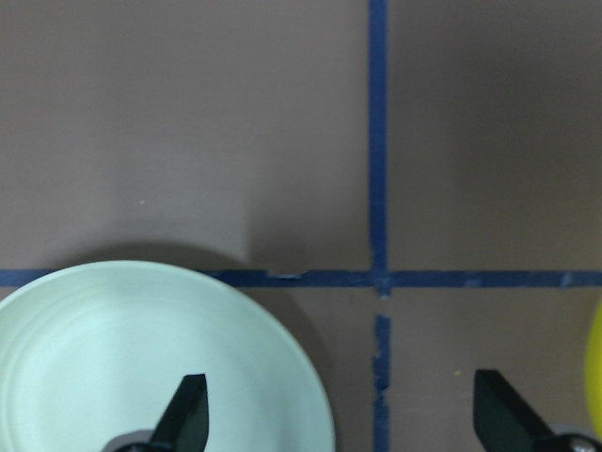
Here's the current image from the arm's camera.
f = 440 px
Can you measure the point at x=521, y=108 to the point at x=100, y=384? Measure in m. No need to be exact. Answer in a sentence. The point at x=521, y=108 and the point at x=100, y=384 are 0.28 m apart.
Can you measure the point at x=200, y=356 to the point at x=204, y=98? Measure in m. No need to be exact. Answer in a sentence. The point at x=200, y=356 and the point at x=204, y=98 are 0.14 m apart.
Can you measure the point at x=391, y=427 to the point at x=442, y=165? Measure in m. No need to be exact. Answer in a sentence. The point at x=391, y=427 and the point at x=442, y=165 are 0.16 m apart.
